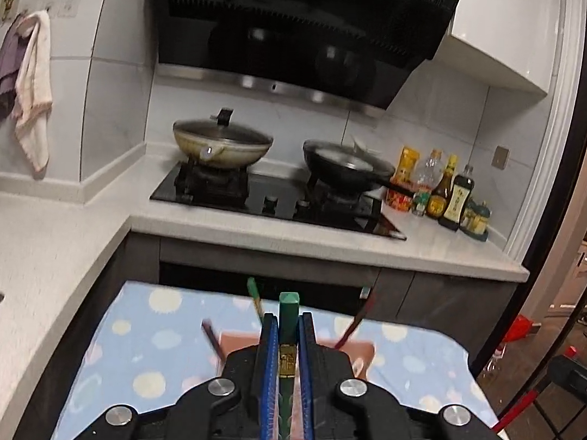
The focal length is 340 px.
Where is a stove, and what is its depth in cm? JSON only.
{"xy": [194, 185], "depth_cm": 96.0}
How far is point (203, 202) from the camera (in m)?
0.892
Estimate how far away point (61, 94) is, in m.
0.595
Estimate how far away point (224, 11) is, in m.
0.857
